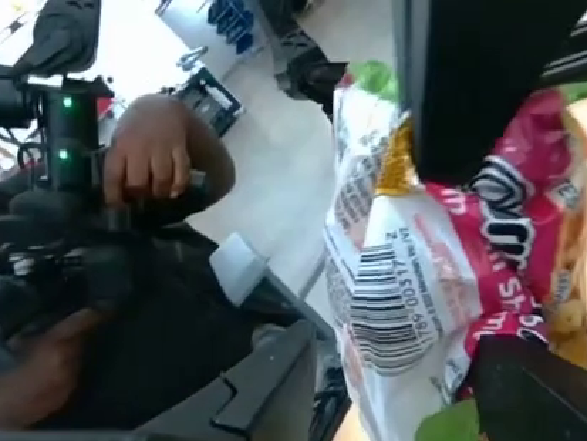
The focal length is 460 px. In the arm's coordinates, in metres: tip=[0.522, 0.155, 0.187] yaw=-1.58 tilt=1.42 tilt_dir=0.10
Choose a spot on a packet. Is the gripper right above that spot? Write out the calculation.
Packet: at (417, 285)
Spot straight below the gripper: (390, 336)
Gap right in the image: about 0.015 m
Gap up in the image: about -0.009 m (measured in the arm's xy plane; from this camera angle, the point appears above the landing spot)
Image right, in the arm's axes = (cos(yaw), sin(yaw)) = (cos(-1.58), sin(-1.58)) = (-0.009, -1.000)
Image up, in the arm's axes = (-sin(yaw), cos(yaw)) = (1.000, -0.009)
Move = gap right * image right + gap up * image up = 0.015 * (-0.009, -1.000) + (-0.009) * (1.000, -0.009) = (-0.009, -0.015) m
New position = tip + move = (0.522, 0.155) + (-0.009, -0.015) = (0.513, 0.140) m
Distance to move = sqrt((-0.009)^2 + (-0.015)^2) = 0.017 m
Lined up (within 0.02 m)? 0.017 < 0.02, so yes
